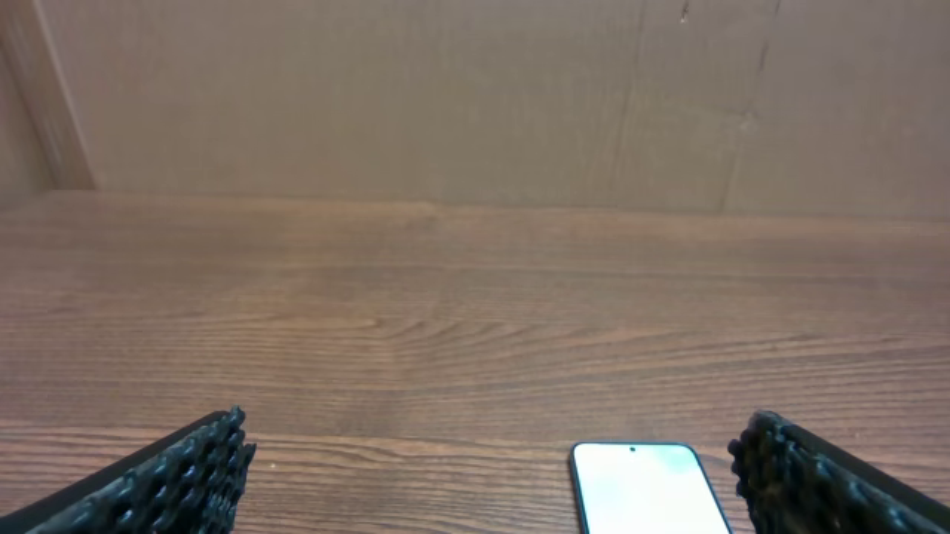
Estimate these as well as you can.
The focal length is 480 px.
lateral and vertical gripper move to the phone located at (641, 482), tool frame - 9.5 centimeters right and 15.7 centimeters down
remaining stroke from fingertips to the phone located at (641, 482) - 12.1 centimeters
